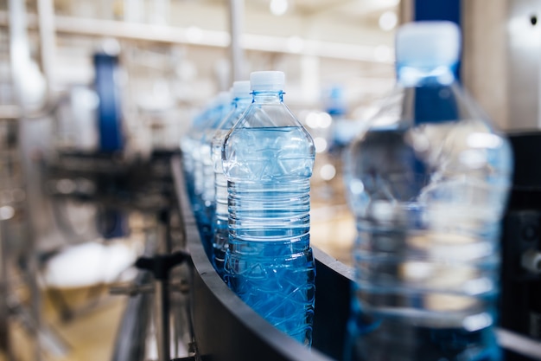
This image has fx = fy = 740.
- how long is the thing, the white bottle cap at (428, 44)
- 33 millimetres
- What's the depth to the plastic water bottle at (271, 209)?
- 576 millimetres
- What's the camera depth reading for the white bottle cap at (428, 44)?
- 379 millimetres
